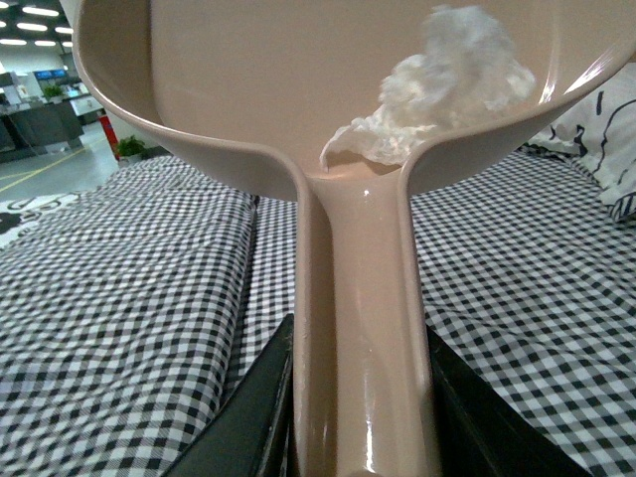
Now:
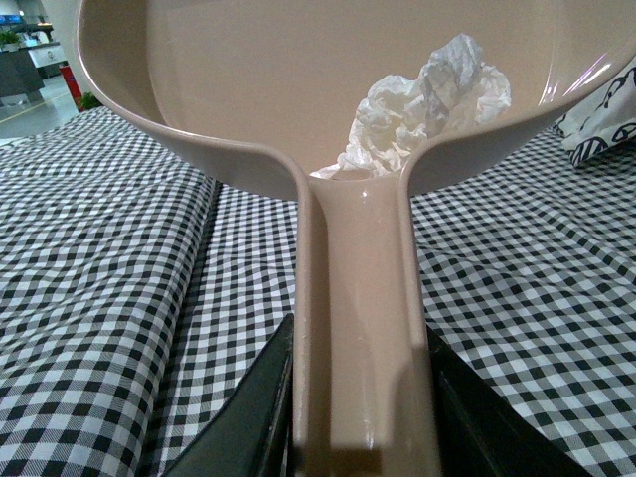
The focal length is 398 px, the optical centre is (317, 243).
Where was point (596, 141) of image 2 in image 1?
[635, 197]
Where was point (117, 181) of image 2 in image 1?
[158, 246]
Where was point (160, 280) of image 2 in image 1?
[203, 360]
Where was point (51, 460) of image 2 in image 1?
out of view
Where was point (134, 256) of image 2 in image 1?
[178, 334]
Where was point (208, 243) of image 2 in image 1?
[245, 310]
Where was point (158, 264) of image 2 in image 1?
[201, 342]
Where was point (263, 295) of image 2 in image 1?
hidden
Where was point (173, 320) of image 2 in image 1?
[217, 402]
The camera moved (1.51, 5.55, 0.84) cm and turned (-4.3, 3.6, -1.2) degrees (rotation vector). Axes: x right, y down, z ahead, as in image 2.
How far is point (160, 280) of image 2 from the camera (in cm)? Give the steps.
Same point in image 1: (203, 360)
Lens distortion: small
Without the rotation = (203, 360) rotated by (4.3, -3.6, 1.2) degrees = (176, 328)
Parallax in y = 328 - 280 = 48 px
Pixels from centre = 328 - 243 = 85 px
Depth = (focal length · move down - pixels from centre · move ahead) / parallax = (398 · 5.55 - 85 · 0.84) / 48 = (2208.9 - 71.4) / 48 = 2137.5 / 48 = 44.5 cm
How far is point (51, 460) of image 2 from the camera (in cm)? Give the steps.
Same point in image 1: out of view, so can't triangulate
Depth ≈ 25.7 cm
